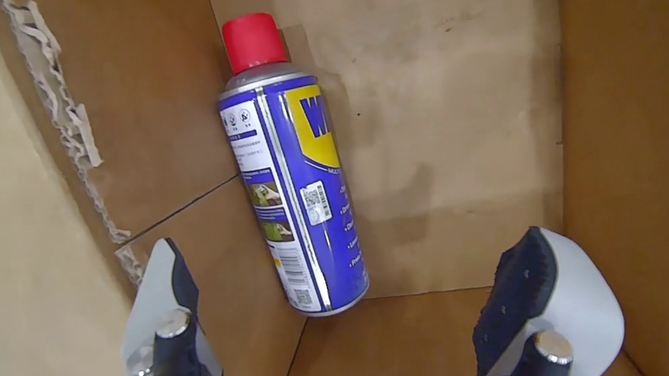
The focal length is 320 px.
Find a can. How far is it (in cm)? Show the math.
Position in the image: (293, 190)
Opposite edges: (246, 15), (328, 315)
Span in pixels = √((328 − 246)² + (315 − 15)²) = 311 px
Actual span ≈ 19.3 cm
Depth = focal length × actual span ÷ span in pixels = 320 × 19.3 ÷ 311 = 19.9 cm
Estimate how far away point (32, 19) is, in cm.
9.9
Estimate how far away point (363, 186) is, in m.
0.25
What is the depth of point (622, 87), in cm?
14.1
